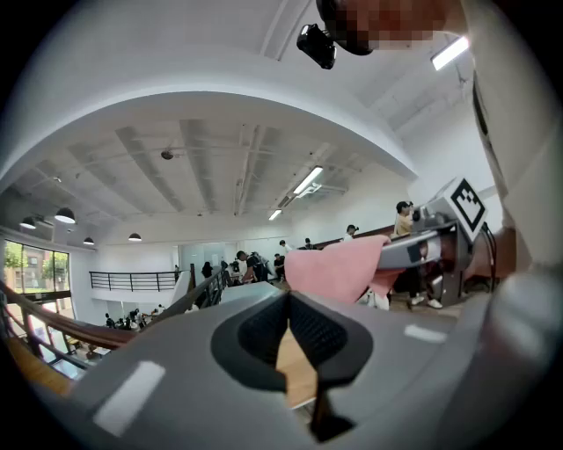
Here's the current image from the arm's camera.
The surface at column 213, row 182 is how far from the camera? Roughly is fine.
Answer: 374 cm
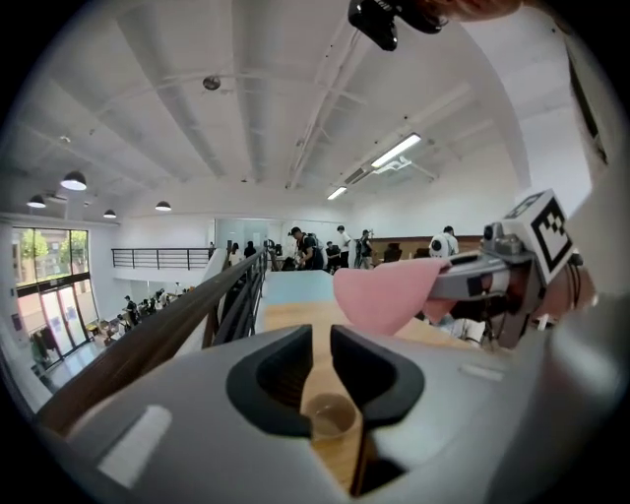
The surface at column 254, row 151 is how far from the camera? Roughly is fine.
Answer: 335 cm
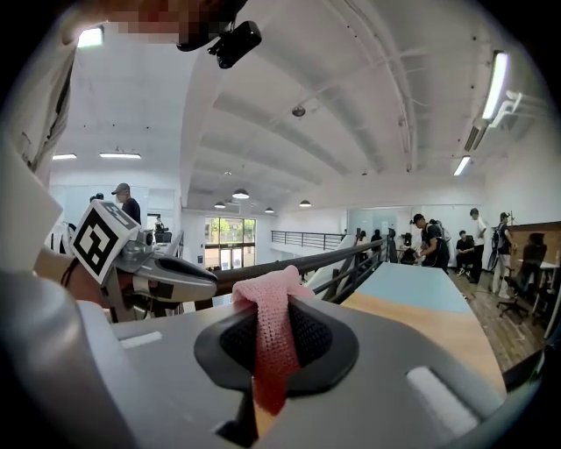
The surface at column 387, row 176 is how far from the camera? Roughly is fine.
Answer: 417 cm
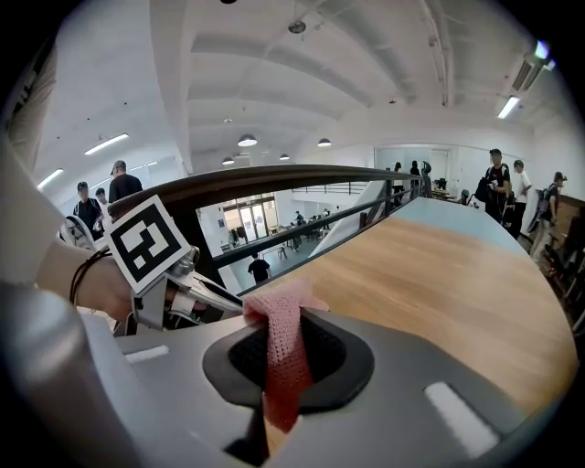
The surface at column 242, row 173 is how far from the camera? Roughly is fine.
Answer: 36 cm
